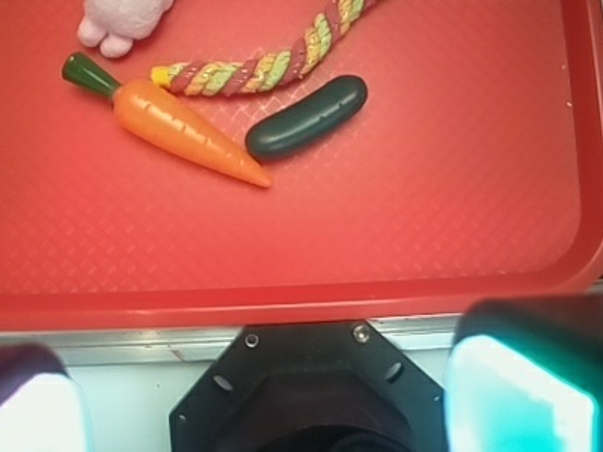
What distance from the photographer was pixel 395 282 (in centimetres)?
29.0

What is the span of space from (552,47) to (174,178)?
241 millimetres

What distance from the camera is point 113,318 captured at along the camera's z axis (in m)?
0.270

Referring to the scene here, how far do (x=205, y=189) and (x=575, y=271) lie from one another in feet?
0.708

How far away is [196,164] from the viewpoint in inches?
11.10

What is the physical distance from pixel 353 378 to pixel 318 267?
6.3cm

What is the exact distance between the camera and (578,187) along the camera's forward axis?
300 millimetres

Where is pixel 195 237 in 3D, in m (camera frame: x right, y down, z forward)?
(-0.060, 0.007, 0.282)

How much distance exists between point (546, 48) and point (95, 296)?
0.305 m

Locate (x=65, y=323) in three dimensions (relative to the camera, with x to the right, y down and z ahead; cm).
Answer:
(-13.0, 5.4, 26.8)

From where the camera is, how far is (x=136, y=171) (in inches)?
11.00

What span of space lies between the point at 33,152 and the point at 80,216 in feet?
0.153

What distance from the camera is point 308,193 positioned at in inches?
11.29

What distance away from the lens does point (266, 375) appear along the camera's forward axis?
0.270 meters

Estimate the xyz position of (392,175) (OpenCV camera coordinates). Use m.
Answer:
(0.053, -0.029, 0.291)

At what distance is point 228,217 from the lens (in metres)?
0.283

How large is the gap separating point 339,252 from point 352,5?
0.140m

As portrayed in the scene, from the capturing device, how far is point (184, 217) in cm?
28.2
